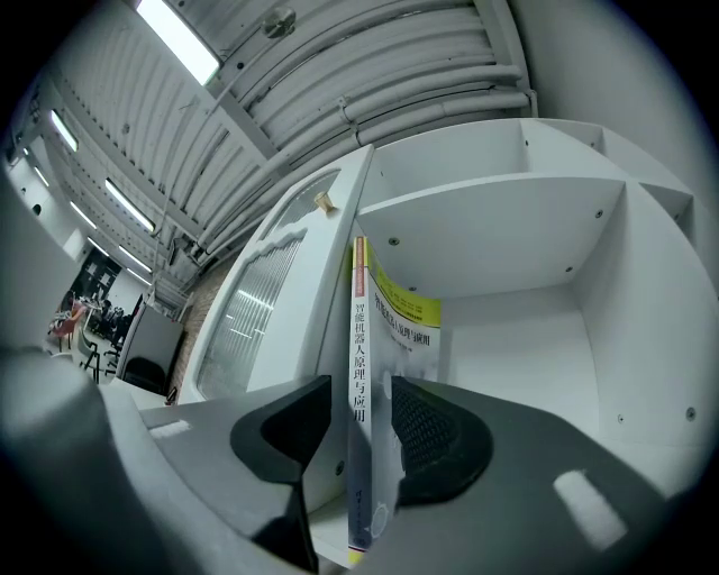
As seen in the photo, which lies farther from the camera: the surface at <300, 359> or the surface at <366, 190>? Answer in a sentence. The surface at <366, 190> is more distant.
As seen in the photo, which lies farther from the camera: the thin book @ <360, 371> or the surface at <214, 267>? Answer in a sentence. The surface at <214, 267> is more distant.
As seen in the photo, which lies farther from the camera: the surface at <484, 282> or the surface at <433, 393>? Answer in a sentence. The surface at <484, 282> is more distant.
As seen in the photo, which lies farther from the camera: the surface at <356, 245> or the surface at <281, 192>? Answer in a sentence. The surface at <281, 192> is more distant.
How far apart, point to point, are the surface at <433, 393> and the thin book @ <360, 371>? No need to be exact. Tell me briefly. approx 6 cm
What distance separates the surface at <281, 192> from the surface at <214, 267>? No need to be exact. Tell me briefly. Just about 210 cm.
